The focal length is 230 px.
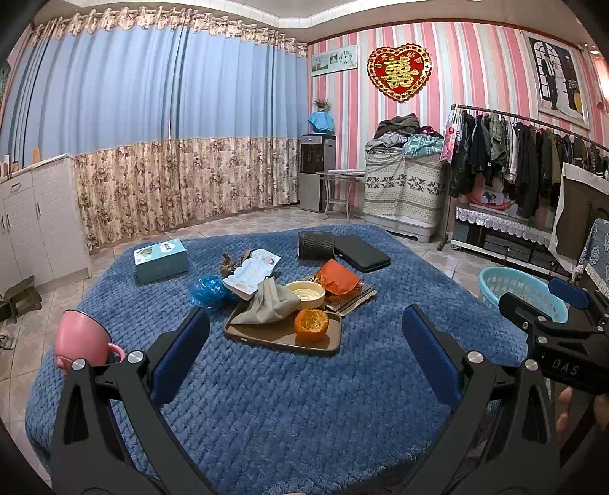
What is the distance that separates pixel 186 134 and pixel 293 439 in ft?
8.611

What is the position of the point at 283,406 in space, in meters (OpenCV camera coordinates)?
(-0.021, 0.157, 0.186)

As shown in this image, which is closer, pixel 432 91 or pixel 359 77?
pixel 432 91

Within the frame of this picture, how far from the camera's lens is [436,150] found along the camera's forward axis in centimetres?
173.3

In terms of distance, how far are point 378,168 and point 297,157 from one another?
4.467 feet

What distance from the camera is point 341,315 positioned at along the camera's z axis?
0.321 meters

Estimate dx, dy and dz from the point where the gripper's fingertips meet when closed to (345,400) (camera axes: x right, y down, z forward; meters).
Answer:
(0.040, 0.122, 0.062)

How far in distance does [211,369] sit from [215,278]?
0.451 feet

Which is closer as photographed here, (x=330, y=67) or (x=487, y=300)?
(x=487, y=300)

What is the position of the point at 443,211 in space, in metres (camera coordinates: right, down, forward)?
(1.407, -0.315, 2.068)

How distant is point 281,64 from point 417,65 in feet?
5.861

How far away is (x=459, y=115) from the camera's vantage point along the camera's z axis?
5.012 ft

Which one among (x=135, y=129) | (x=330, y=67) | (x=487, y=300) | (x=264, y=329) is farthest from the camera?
(x=330, y=67)

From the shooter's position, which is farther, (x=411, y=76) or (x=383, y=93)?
(x=383, y=93)

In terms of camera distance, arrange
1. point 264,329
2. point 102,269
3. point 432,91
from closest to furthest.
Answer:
point 264,329
point 102,269
point 432,91

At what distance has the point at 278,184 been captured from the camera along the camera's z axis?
10.166 ft

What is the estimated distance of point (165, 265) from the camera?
0.392 metres

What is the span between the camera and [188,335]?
8.2cm

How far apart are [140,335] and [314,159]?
2985 mm

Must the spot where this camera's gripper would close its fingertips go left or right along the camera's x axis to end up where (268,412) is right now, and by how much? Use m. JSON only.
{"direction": "left", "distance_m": 0.034}

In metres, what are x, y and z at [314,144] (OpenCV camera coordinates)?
(0.133, -1.266, 2.880)

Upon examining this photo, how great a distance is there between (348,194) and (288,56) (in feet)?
7.211

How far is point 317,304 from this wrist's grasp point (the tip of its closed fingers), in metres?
0.197

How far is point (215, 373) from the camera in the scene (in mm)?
218

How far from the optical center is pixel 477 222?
5.573ft

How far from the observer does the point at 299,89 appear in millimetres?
2878

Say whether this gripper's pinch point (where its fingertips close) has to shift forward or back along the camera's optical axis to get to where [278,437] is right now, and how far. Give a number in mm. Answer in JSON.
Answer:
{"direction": "forward", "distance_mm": 22}
